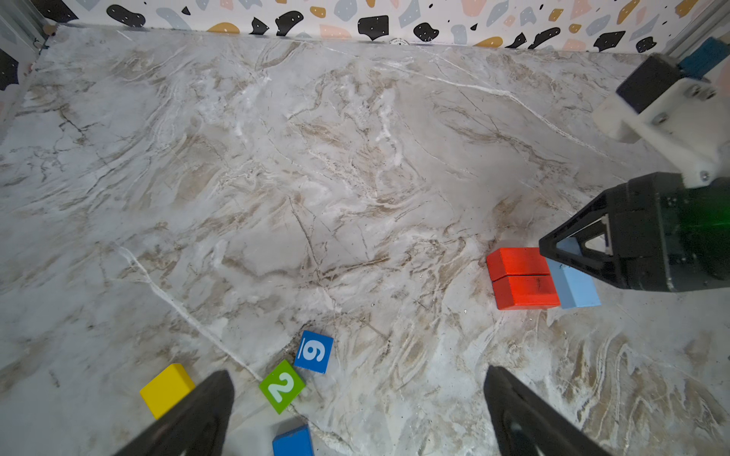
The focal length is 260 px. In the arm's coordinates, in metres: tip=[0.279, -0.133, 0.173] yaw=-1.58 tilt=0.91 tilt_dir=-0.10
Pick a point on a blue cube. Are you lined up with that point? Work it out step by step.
Blue cube: at (314, 352)
Going straight down, the gripper lands at: (337, 377)
Offset right in the image ≈ -0.023 m
Offset up in the image ≈ 0.020 m
Image right, in the arm's axes = (cos(yaw), sin(yaw)) = (cos(-1.58), sin(-1.58)) = (-0.009, -1.000)
Image up, in the arm's axes = (-sin(yaw), cos(yaw)) = (1.000, -0.009)
Move = offset right × image right + offset up × image up = -0.023 × (-0.009, -1.000) + 0.020 × (1.000, -0.009) = (0.020, 0.023) m
Goal = tip + move = (0.279, -0.133) + (0.020, 0.023) = (0.299, -0.110) m
Length of the move = √(0.020² + 0.023²) = 0.030 m
Lined up (within 0.02 m)? 0.030 ≥ 0.02, so no
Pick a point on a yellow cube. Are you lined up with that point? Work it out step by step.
Yellow cube: at (165, 388)
Going straight down, the gripper lands at: (337, 377)
Offset right in the image ≈ -0.145 m
Offset up in the image ≈ -0.007 m
Image right, in the arm's axes = (cos(yaw), sin(yaw)) = (cos(-1.58), sin(-1.58)) = (-0.009, -1.000)
Image up, in the arm's axes = (-sin(yaw), cos(yaw)) = (1.000, -0.009)
Move = offset right × image right + offset up × image up = -0.145 × (-0.009, -1.000) + (-0.007) × (1.000, -0.009) = (-0.006, 0.145) m
Goal = tip + move = (0.279, -0.133) + (-0.006, 0.145) = (0.273, 0.012) m
Length of the move = √((-0.006)² + 0.145²) = 0.145 m
Lined up (within 0.02 m)? 0.145 ≥ 0.02, so no
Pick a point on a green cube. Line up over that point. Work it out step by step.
Green cube: at (281, 386)
Going straight down, the gripper lands at: (337, 377)
Offset right in the image ≈ -0.049 m
Offset up in the image ≈ -0.006 m
Image right, in the arm's axes = (cos(yaw), sin(yaw)) = (cos(-1.58), sin(-1.58)) = (-0.009, -1.000)
Image up, in the arm's axes = (-sin(yaw), cos(yaw)) = (1.000, -0.009)
Move = offset right × image right + offset up × image up = -0.049 × (-0.009, -1.000) + (-0.006) × (1.000, -0.009) = (-0.006, 0.049) m
Goal = tip + move = (0.279, -0.133) + (-0.006, 0.049) = (0.273, -0.084) m
Length of the move = √((-0.006)² + 0.049²) = 0.049 m
Lined up before the move (within 0.02 m)? 0.049 ≥ 0.02, so no
